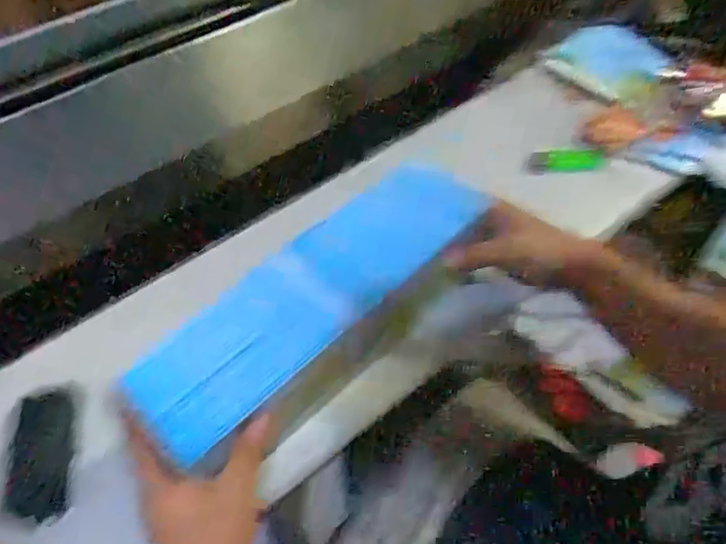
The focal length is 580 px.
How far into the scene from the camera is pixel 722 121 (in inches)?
27.53

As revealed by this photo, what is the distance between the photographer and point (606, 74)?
0.768m

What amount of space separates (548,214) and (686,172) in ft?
0.540

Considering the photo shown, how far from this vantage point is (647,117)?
70.8 cm

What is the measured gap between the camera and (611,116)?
0.709 metres

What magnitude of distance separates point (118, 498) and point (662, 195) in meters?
0.651

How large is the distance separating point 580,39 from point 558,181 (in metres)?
0.240

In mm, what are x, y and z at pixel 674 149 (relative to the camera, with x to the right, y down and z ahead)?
(368, -144, 689)

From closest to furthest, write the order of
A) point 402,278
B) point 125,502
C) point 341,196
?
point 125,502 → point 402,278 → point 341,196

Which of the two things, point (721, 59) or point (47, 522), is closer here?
point (47, 522)

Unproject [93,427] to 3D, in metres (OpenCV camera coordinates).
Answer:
(-0.219, 0.126, 0.472)

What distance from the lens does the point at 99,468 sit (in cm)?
45.9

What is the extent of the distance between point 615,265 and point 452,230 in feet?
0.553

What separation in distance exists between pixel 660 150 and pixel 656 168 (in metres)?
0.022

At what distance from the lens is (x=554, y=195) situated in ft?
2.248

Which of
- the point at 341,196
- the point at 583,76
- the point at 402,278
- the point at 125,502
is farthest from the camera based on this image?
the point at 583,76

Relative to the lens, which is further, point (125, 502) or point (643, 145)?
point (643, 145)

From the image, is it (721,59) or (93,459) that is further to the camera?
(721,59)

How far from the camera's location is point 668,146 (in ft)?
2.275

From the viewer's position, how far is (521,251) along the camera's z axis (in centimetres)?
54.8

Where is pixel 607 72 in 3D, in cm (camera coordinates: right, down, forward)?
(32.4, -26.5, 77.1)

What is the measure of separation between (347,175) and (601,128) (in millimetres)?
314

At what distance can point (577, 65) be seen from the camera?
77.1 centimetres
